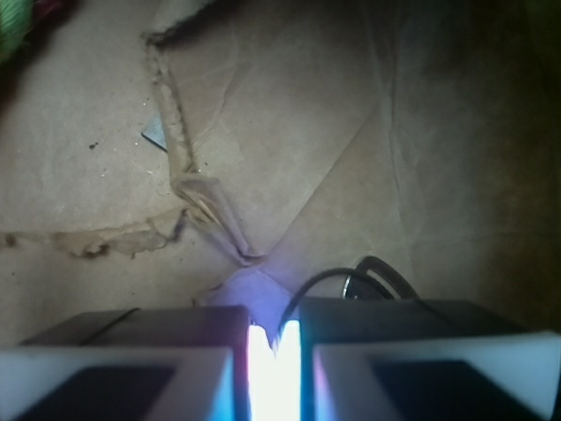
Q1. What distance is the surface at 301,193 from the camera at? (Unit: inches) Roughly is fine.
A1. I'd estimate 3 inches.

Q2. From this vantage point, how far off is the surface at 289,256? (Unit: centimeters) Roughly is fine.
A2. Maybe 7 centimeters.

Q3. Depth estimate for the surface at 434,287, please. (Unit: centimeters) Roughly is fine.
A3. Close to 8 centimeters.

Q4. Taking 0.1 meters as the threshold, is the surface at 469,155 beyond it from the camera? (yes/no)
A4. No

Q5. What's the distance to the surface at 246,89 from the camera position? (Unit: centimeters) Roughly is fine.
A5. Depth: 7 centimeters.

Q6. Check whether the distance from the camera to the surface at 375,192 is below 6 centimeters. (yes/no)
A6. No

